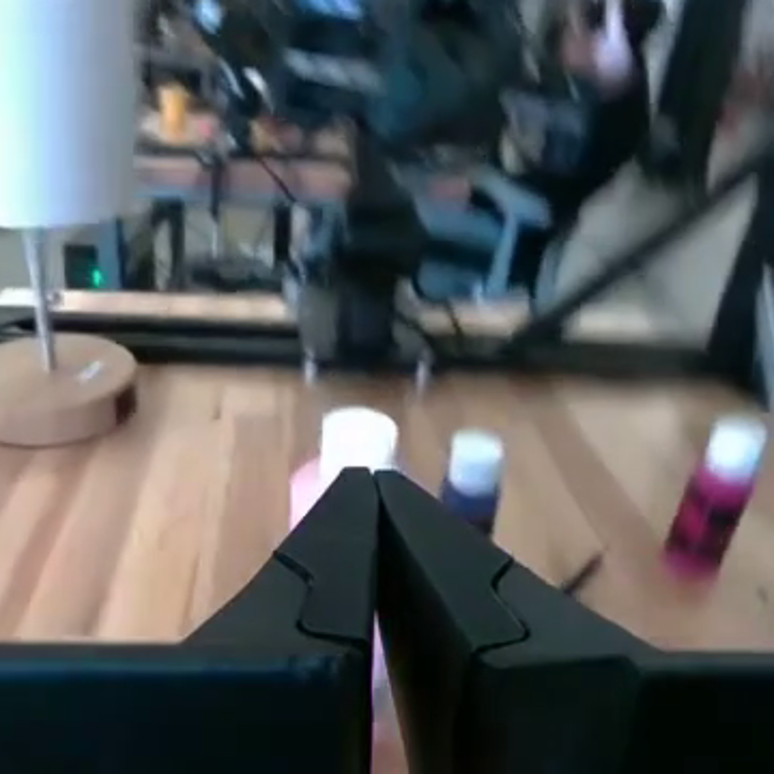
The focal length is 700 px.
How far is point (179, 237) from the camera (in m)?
2.76
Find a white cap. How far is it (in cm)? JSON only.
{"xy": [474, 450], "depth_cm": 36.8}
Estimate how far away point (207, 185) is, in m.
1.57
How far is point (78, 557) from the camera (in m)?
0.42
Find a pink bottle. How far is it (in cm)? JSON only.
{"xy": [719, 493], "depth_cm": 40.3}
